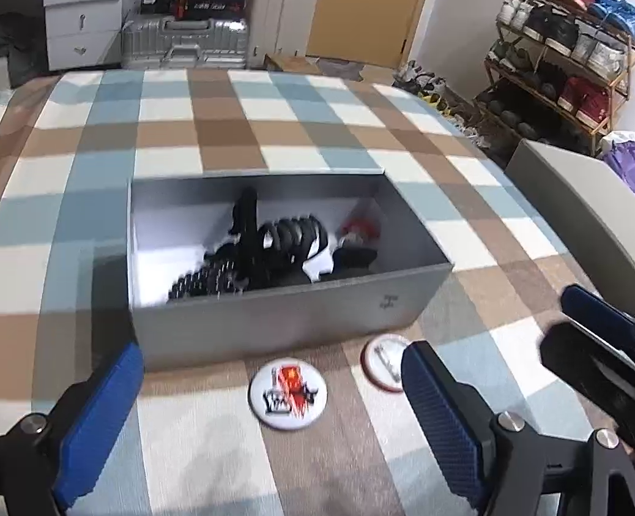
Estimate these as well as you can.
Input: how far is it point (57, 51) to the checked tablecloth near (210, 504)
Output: Approximately 170cm.
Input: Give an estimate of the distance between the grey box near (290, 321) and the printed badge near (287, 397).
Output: Approximately 4cm.
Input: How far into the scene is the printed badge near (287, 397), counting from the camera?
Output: Approximately 19cm.
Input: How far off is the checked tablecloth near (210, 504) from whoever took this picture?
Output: Approximately 15cm.
